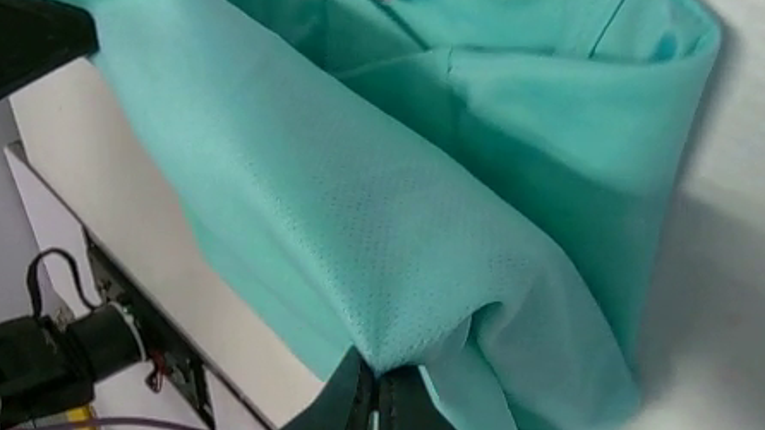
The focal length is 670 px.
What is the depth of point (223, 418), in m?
0.588
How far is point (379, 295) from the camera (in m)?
0.137
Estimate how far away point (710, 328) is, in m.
0.199
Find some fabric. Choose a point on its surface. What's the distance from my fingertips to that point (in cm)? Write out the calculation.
Where the fingertips would meet: pixel (383, 357), depth ~ 14.9 cm
Fabric: pixel (424, 173), depth ~ 17.3 cm
Ahead = object depth - fingertip depth = 17.3 - 14.9 = 2.4 cm
Right of the fingertips ~ 0.9 cm
Down from the fingertips ~ -4.5 cm
Straight-line distance = sqrt(ahead**2 + right**2 + down**2) = sqrt(2.4**2 + 0.9**2 + (-4.5)**2) = 5.2 cm
